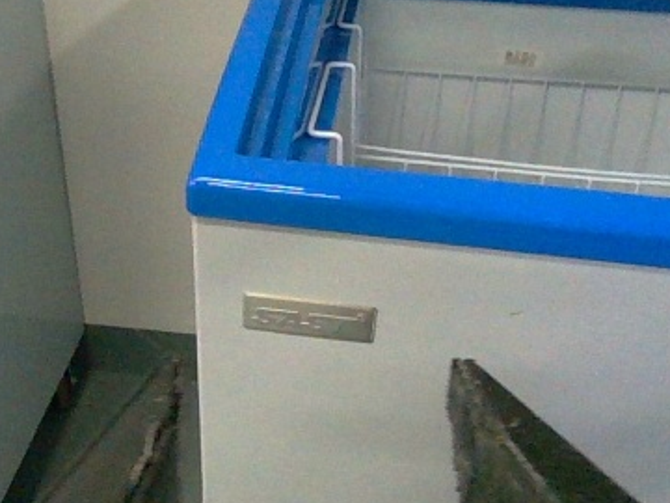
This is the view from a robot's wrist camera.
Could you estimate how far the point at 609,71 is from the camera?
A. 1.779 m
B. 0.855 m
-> B. 0.855 m
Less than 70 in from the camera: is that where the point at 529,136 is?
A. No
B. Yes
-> B. Yes
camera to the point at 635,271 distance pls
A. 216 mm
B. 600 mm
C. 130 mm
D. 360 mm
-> D. 360 mm
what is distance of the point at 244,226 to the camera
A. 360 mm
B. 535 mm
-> A. 360 mm
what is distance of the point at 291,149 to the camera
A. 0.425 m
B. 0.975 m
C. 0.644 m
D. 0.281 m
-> A. 0.425 m
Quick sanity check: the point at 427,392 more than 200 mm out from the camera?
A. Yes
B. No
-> A. Yes
